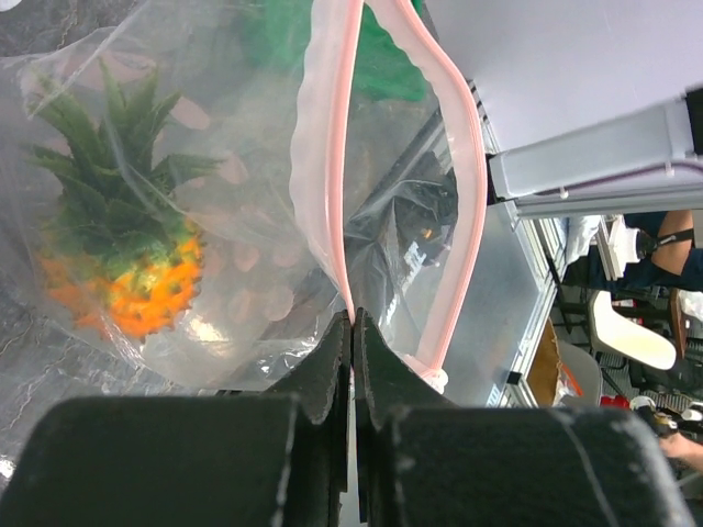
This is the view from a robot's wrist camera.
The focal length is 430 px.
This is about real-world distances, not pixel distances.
1. how far away is the spot at (58, 163) from the spot at (621, 335)
123.5 in.
2. Please tell me the depth of the spot at (655, 92) as seen from the camera.
25.2 in.
3. Where along the depth axis is the spot at (58, 163), counting from the camera?
13.0 in.
4. Is the gap between the camera and the spot at (508, 174) smaller than 12 in?
No.
